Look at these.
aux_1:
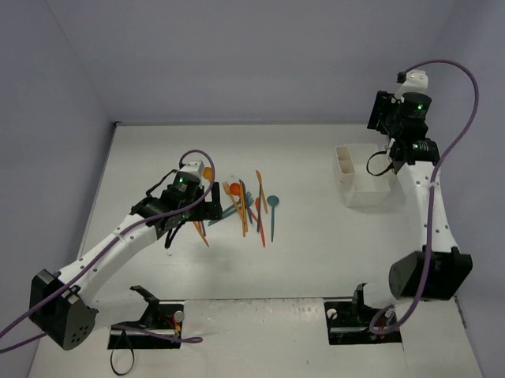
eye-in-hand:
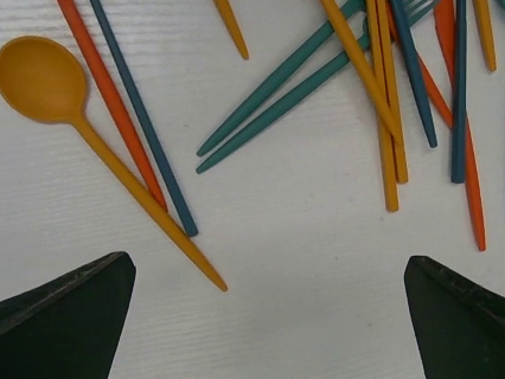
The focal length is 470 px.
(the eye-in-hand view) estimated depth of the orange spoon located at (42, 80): 24.8 centimeters
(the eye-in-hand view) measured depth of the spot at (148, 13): 26.3 centimeters
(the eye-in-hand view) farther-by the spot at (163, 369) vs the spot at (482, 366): 19.8 centimeters
